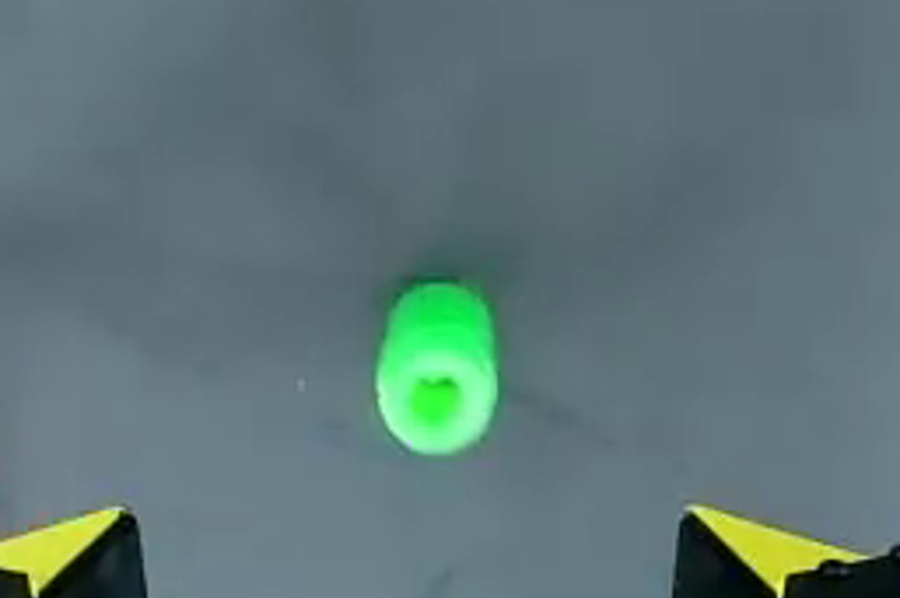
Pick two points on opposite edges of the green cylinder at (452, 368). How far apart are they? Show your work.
Real size ≈ 2.4 cm
Opposite edges: (376, 368), (499, 368)
Apparent size = 499 - 376 = 123 px
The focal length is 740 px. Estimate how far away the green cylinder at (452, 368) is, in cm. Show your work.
Distance from the camera = focal length × real size / apparent size = 740 × 2.4 / 123 = 14.4 cm
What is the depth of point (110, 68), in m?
0.19
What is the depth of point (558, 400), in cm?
19.6
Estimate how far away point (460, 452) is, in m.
0.20
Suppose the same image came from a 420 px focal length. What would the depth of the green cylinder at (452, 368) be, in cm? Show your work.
Distance from the camera = focal length × real size / apparent size = 420 × 2.4 / 123 = 8.2 cm
